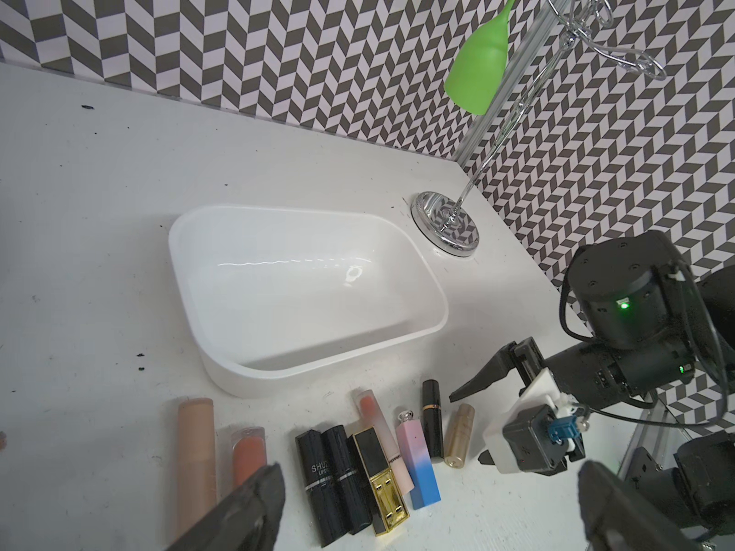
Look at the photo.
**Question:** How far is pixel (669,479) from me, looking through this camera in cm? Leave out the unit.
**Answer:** 31.3

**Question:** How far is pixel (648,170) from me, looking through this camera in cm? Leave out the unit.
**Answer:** 55.4

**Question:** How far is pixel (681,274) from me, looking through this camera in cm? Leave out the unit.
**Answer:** 18.2

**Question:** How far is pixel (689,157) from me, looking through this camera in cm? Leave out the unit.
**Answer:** 50.3

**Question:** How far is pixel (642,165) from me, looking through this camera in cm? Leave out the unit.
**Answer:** 56.2

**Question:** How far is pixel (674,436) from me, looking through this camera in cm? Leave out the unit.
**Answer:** 49.4

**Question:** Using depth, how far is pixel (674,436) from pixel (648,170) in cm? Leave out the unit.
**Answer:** 49.9

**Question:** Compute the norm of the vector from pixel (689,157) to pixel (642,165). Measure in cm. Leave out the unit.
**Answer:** 7.3

